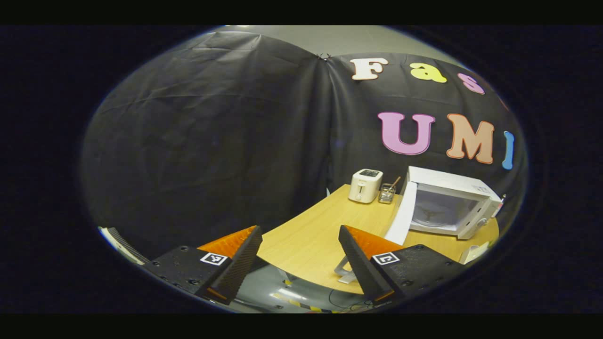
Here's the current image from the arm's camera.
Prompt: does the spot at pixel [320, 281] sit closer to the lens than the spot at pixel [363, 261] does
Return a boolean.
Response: False

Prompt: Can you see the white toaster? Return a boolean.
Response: True

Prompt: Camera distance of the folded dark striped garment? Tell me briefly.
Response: I can't spot any folded dark striped garment.

